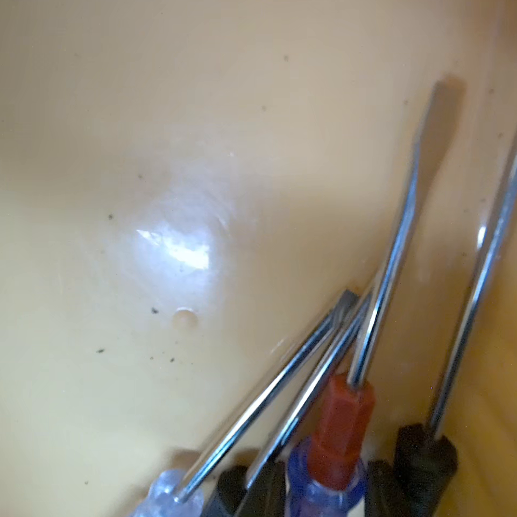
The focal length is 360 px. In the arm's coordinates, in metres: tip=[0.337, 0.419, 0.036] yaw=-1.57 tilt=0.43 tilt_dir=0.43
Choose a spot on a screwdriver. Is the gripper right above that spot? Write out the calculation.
Screwdriver: at (340, 424)
Where the gripper would land: (314, 480)
Error right in the picture: about 0.006 m
Error up in the picture: about 0.016 m
Picture right, in the arm's axes = (cos(yaw), sin(yaw)) = (cos(-1.57), sin(-1.57)) = (0.001, -1.000)
Picture up, in the arm's axes = (-sin(yaw), cos(yaw)) = (1.000, 0.001)
Move = error right * picture right + error up * picture up = 0.006 * (0.001, -1.000) + 0.016 * (1.000, 0.001) = (0.016, -0.006) m
Goal = tip + move = (0.337, 0.419) + (0.016, -0.006) = (0.353, 0.413) m
Distance to move = sqrt(0.016^2 + (-0.006)^2) = 0.017 m
Lined up (within 0.02 m)? 0.017 < 0.02, so yes
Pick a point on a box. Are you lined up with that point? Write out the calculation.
Box: at (42, 201)
Where the gripper would land: (314, 480)
Error right in the picture: about -0.062 m
Error up in the picture: about 0.067 m
Picture right, in the arm's axes = (cos(yaw), sin(yaw)) = (cos(-1.57), sin(-1.57)) = (0.001, -1.000)
Picture up, in the arm's axes = (-sin(yaw), cos(yaw)) = (1.000, 0.001)
Move = error right * picture right + error up * picture up = -0.062 * (0.001, -1.000) + 0.067 * (1.000, 0.001) = (0.067, 0.062) m
Goal = tip + move = (0.337, 0.419) + (0.067, 0.062) = (0.404, 0.481) m
Distance to move = sqrt(0.067^2 + 0.062^2) = 0.091 m
Lined up (within 0.02 m)? 0.091 >= 0.02, so no
